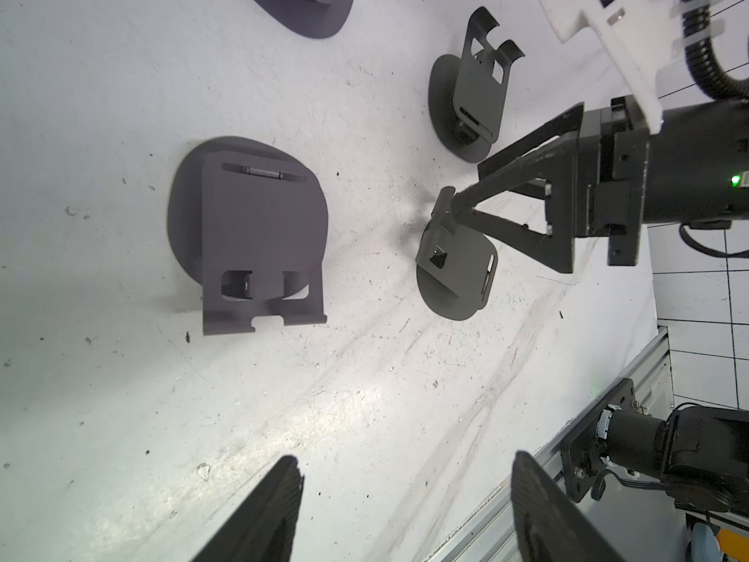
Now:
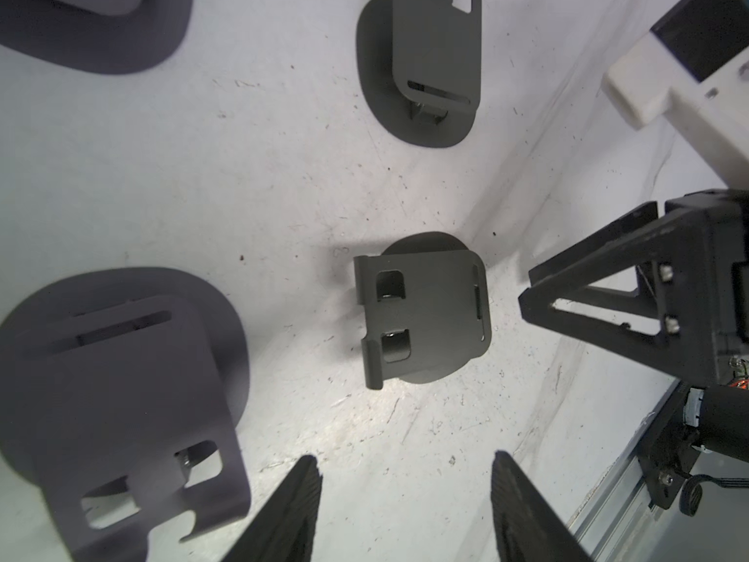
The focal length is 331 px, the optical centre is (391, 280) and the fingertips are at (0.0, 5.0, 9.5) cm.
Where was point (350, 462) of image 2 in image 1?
[370, 349]
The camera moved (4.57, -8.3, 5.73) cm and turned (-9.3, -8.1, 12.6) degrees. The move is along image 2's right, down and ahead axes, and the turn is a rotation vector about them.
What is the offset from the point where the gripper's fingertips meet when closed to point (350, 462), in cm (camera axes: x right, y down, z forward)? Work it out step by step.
Match in image 1: (370, 349)
Lens distortion: small
Corrected for the turn = (370, 349) rotated by (9.3, 8.1, -12.6) degrees = (426, 293)
Shift in y = 293 - 462 = -169 px
Pixels from centre = 293 - 280 = 13 px
Depth = (focal length · move down - pixels from centre · move ahead) / shift = (331 · (-8.3) - 13 · 5.73) / (-169) = (-2747.3 - 74.49) / (-169) = -2821.79 / (-169) = 16.7 cm
Right of the camera ≈ -2.1 cm
Down from the camera ≈ 8.6 cm
From the fingertips = (right, down, depth) - fingertips = (-2.1, 8.6, 16.7) - (0.0, 5.0, 9.5) = (-2.1, 3.6, 7.2) cm
Is that point where the fingertips would close? no
